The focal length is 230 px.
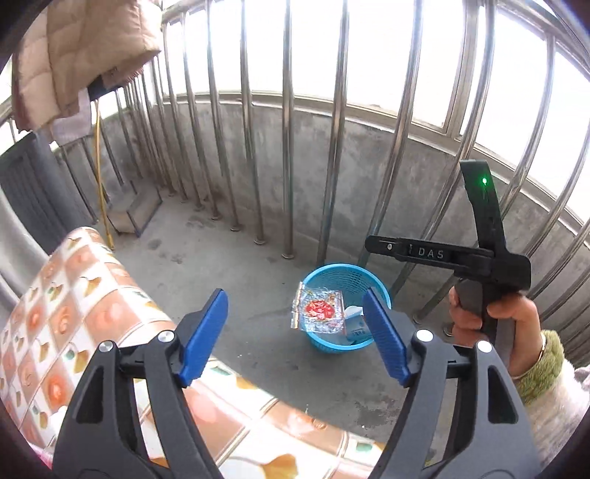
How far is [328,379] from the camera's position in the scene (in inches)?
23.28

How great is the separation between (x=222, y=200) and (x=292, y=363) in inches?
31.63

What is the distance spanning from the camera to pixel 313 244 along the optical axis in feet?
3.268

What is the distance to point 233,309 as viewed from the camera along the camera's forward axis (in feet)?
2.529

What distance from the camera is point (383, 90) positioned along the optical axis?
498 millimetres

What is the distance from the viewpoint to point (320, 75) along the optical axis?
20.93 inches

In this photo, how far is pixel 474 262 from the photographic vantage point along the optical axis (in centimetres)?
12.8

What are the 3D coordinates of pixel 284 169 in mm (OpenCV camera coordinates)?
(-35, -201, 676)

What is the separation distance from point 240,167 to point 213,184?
0.195 meters

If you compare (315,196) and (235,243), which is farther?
(235,243)

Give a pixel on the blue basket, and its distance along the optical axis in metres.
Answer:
[370, 278], 0.613 metres

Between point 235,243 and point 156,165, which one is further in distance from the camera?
point 156,165

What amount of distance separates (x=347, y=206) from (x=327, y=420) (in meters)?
0.723

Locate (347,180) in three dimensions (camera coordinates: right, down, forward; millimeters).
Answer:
(172, -184, 734)

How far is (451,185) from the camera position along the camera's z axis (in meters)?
0.412

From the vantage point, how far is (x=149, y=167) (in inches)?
50.44

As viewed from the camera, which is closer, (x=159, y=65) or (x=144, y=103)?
(x=159, y=65)

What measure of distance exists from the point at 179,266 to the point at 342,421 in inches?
34.39
